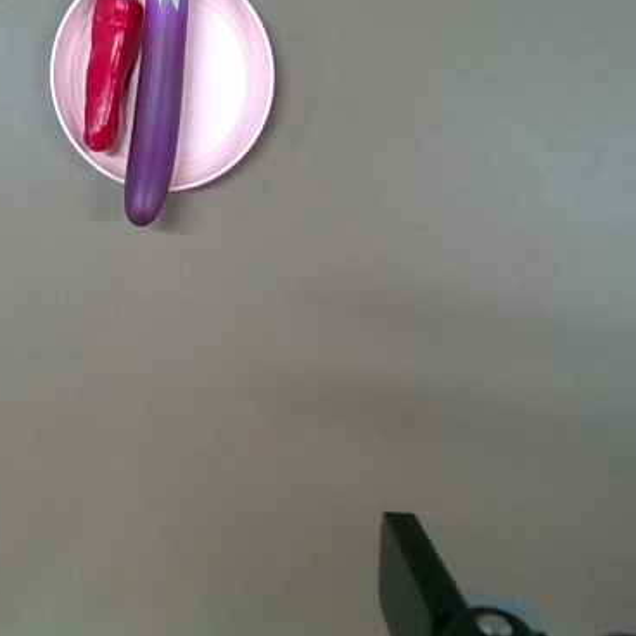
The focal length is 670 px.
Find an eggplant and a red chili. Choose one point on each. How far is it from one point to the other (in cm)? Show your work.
Eggplant: at (158, 108), depth: about 56.6 cm
Red chili: at (120, 14), depth: about 55.8 cm
Difference across the image: about 8.3 cm
Depth difference = 56.6 - 55.8 = 0.8 cm
Distance = sqrt(difference across the image^2 + depth difference^2) = sqrt(8.3^2 + 0.8^2) = 8.3 cm
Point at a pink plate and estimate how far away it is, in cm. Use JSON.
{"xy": [230, 64], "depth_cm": 60.6}
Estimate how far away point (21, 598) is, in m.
0.709
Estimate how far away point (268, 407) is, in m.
0.671
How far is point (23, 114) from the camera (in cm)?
62.3
